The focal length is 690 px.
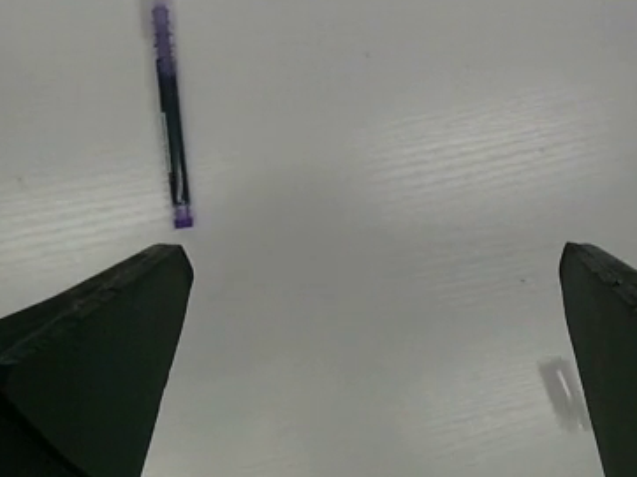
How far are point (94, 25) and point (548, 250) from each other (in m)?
0.265

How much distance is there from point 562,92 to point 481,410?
18.3 cm

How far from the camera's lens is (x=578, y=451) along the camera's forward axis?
0.383 m

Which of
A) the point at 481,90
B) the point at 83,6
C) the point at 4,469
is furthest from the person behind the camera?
the point at 481,90

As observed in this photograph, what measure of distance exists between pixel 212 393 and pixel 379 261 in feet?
0.350

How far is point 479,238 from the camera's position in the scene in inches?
14.64

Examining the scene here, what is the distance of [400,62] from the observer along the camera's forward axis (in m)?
0.362

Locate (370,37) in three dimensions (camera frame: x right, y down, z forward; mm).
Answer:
(28, -107, 360)

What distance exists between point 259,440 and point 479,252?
0.150 metres

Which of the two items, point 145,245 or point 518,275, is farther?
point 518,275

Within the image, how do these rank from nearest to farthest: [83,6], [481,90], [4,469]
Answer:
[4,469], [83,6], [481,90]

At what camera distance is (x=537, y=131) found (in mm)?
373

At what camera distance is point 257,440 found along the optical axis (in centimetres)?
36.2

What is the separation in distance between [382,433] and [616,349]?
0.271 meters

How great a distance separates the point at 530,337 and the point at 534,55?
158mm

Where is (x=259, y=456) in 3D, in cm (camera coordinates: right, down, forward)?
(-2.8, 10.9, 36.2)

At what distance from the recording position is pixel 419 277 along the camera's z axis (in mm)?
368

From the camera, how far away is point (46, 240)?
34.5 centimetres

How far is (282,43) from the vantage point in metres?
0.354

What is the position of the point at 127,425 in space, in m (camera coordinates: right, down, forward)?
(-0.032, 0.032, 0.126)

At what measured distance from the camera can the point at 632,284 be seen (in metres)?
0.111

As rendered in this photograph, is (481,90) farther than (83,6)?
Yes
